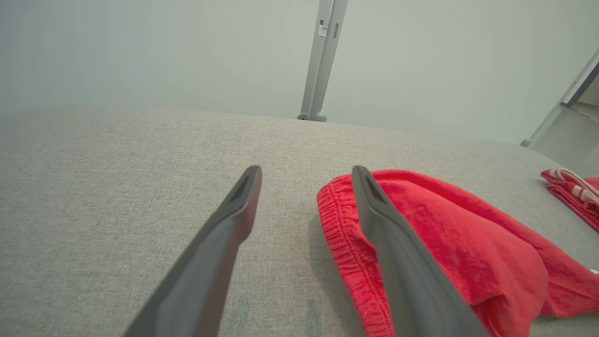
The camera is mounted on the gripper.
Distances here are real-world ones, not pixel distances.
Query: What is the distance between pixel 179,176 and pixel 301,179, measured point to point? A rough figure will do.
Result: Looks like 128 millimetres.
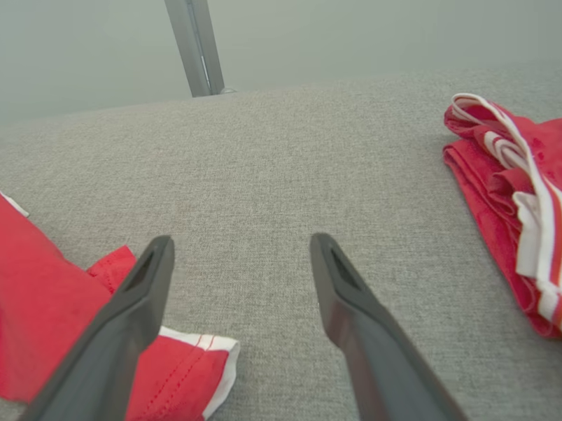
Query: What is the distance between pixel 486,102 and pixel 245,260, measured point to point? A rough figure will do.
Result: Looks like 157 millimetres.
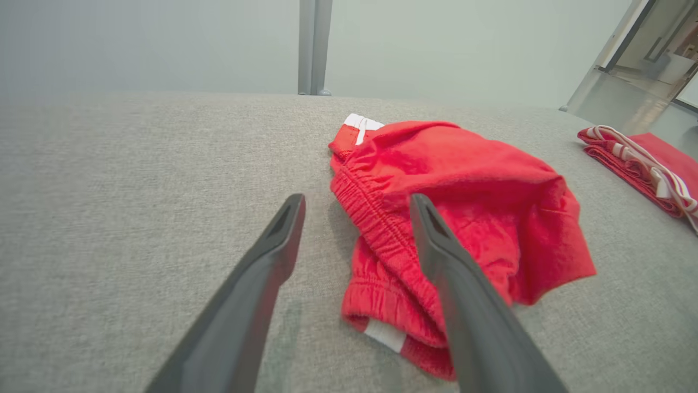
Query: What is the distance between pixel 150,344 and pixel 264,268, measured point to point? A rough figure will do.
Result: Looks like 97 millimetres.
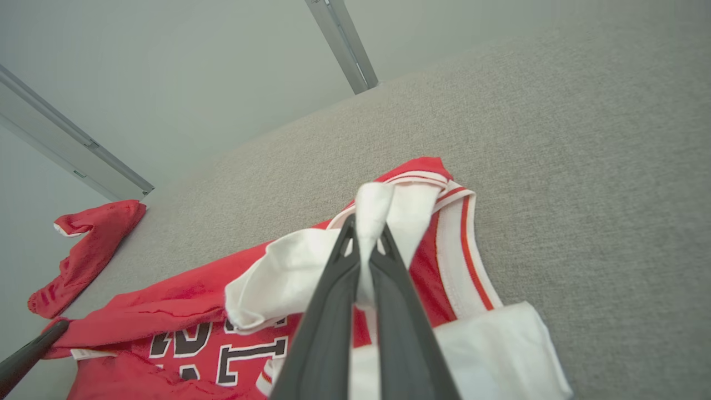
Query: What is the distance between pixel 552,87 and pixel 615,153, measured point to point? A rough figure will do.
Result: Looks like 86 millimetres.
